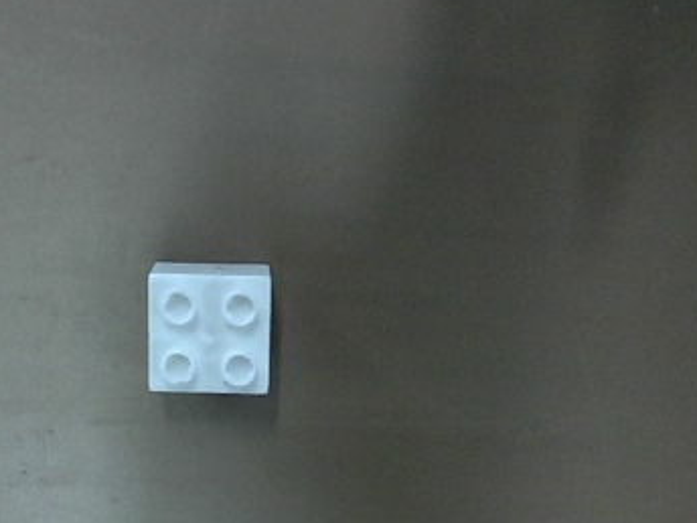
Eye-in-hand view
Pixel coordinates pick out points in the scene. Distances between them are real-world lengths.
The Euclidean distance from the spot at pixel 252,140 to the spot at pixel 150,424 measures 87 mm.
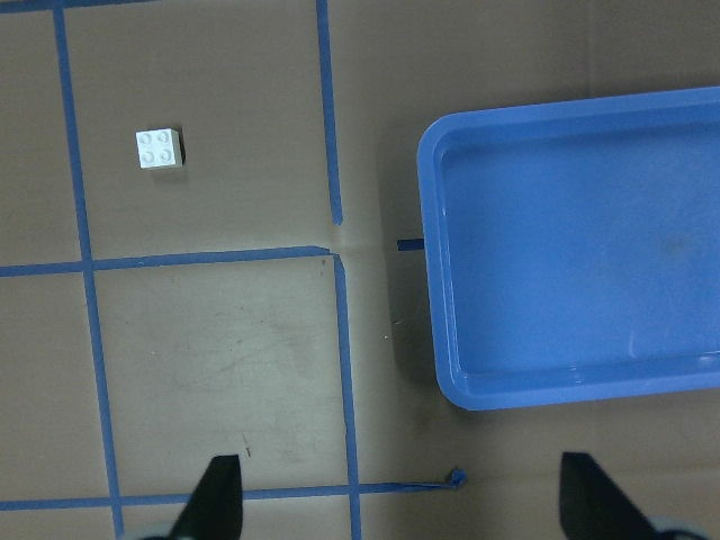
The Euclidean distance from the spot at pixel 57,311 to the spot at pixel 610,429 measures 552 mm.
